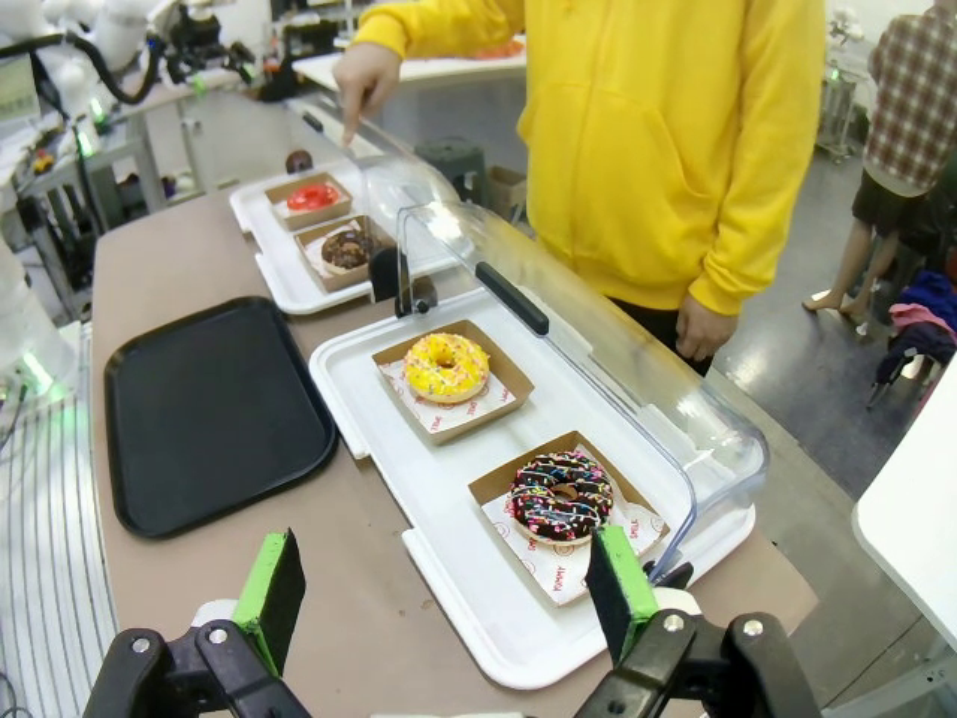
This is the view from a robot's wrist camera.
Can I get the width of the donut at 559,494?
approx. 9.2 cm
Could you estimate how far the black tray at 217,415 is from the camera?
approx. 57.9 cm
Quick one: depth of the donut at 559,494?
approx. 46.5 cm
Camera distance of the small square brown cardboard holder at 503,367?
approx. 60.5 cm
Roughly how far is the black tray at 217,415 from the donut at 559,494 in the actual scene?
approx. 39.7 cm
